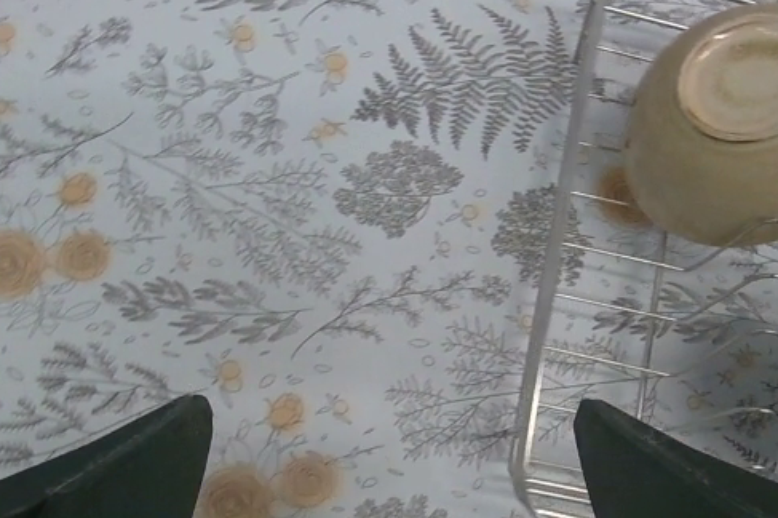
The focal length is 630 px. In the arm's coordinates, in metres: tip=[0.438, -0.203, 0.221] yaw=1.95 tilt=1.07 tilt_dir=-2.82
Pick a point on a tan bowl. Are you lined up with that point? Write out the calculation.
Tan bowl: pixel (753, 115)
Where the gripper would land if lowered straight down: (358, 440)
Offset right in the image ~ 0.164 m
Offset up in the image ~ 0.135 m
Image right, in the arm's axes = (cos(yaw), sin(yaw)) = (cos(1.95), sin(1.95)) = (-0.370, 0.929)
Image up, in the arm's axes = (-sin(yaw), cos(yaw)) = (-0.929, -0.370)
Move = offset right * image right + offset up * image up = 0.164 * (-0.370, 0.929) + 0.135 * (-0.929, -0.370) = (-0.186, 0.102) m
New position = tip + move = (0.438, -0.203) + (-0.186, 0.102) = (0.252, -0.101) m
Distance to move = sqrt((-0.186)**2 + 0.102**2) = 0.212 m
Lined up (within 0.02 m)? 0.212 >= 0.02, so no
